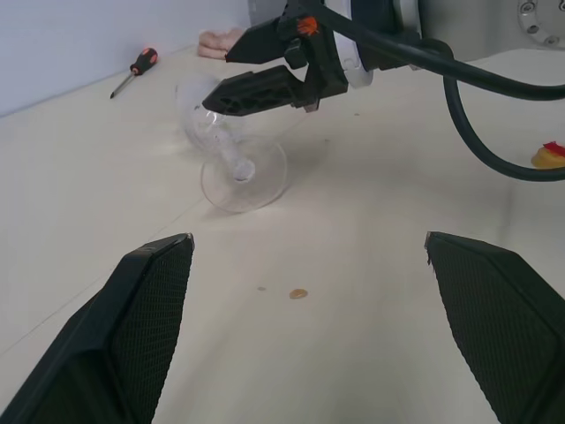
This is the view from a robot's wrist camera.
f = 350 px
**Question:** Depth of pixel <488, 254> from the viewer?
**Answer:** 7.5 cm

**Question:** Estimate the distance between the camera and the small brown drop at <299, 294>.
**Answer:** 21.5 cm

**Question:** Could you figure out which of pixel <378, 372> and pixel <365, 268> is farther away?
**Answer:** Pixel <365, 268>

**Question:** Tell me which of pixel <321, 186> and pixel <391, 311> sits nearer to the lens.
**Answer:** Pixel <391, 311>

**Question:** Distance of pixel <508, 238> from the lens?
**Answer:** 23.1 cm

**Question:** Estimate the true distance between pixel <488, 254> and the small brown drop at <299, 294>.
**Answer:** 15.0 cm

